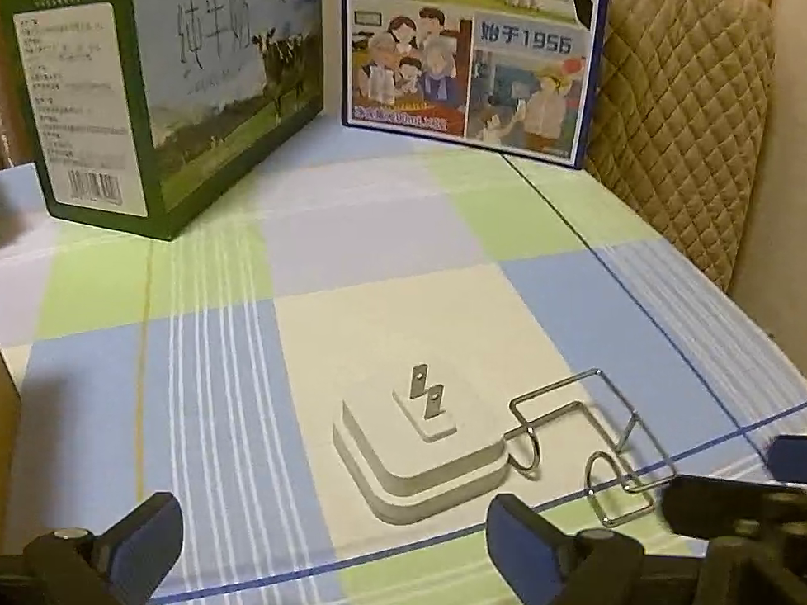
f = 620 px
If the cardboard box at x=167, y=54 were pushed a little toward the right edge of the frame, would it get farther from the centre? no
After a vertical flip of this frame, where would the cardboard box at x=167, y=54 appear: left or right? left
